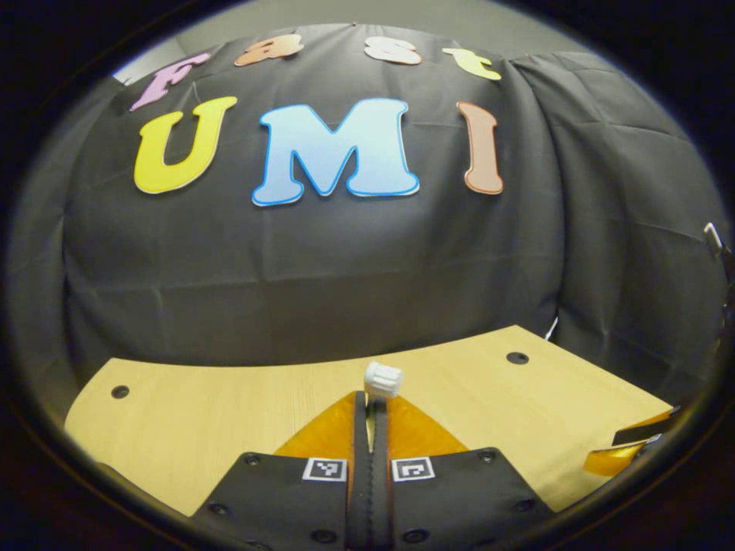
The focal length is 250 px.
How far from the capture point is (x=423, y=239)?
0.664 meters

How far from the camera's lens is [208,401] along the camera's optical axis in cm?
34.5

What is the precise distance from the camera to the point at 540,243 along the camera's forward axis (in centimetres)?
79.8

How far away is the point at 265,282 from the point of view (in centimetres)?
57.0

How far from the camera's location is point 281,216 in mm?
559

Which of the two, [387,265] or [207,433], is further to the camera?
[387,265]

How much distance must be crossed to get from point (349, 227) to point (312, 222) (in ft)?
0.308

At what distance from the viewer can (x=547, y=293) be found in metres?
0.846

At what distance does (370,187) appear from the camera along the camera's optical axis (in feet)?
1.989

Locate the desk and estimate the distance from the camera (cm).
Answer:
[224, 413], 32.1 cm

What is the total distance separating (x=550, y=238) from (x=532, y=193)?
230 mm

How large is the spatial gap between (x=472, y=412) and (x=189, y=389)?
0.572 meters

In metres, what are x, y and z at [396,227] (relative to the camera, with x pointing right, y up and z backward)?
(0.076, 0.145, -0.638)

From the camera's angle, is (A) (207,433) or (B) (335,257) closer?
(A) (207,433)

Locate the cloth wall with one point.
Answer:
(308, 275)

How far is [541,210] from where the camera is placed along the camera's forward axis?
76.6cm

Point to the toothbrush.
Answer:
[382, 378]

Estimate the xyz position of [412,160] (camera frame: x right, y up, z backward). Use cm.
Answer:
(12.7, 37.5, -62.2)

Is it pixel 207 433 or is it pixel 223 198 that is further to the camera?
pixel 223 198

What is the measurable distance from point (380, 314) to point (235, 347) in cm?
41.6
